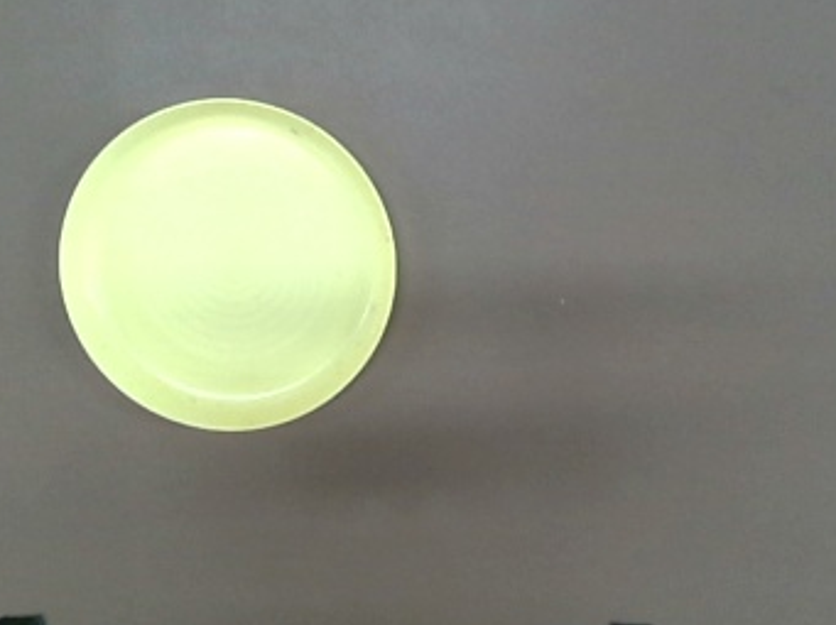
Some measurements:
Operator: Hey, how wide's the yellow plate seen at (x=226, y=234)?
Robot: 18.7 centimeters
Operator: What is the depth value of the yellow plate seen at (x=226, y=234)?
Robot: 53.5 centimeters
